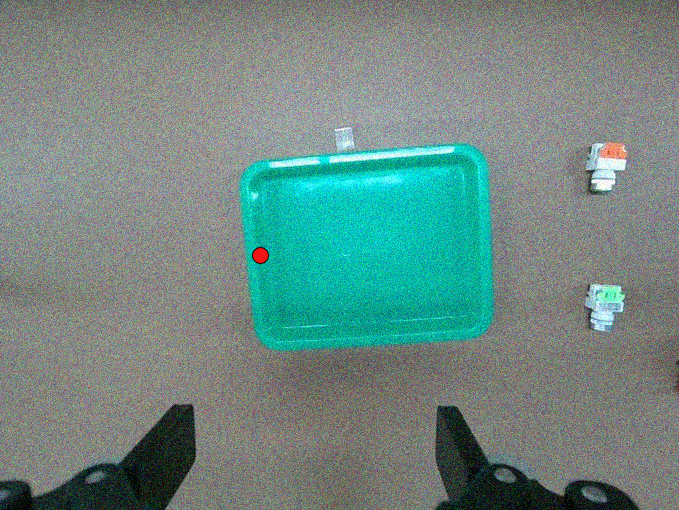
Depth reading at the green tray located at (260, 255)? 56.6 centimetres
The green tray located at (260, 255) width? 32.8 centimetres
